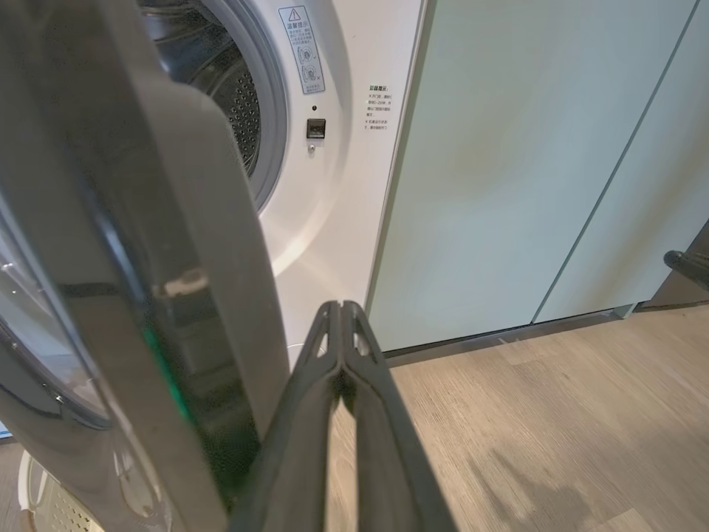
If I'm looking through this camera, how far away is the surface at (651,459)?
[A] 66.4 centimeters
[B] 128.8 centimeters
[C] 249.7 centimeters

A

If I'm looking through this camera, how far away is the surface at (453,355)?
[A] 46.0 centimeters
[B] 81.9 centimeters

B

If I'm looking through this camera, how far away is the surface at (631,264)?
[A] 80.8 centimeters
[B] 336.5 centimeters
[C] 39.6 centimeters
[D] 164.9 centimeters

A

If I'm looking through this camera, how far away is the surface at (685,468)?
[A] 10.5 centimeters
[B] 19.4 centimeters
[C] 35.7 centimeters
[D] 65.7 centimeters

D

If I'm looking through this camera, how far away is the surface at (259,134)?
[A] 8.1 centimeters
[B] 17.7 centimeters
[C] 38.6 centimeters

C

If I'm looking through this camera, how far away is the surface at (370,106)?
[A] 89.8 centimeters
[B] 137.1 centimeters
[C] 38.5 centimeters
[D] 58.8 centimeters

C

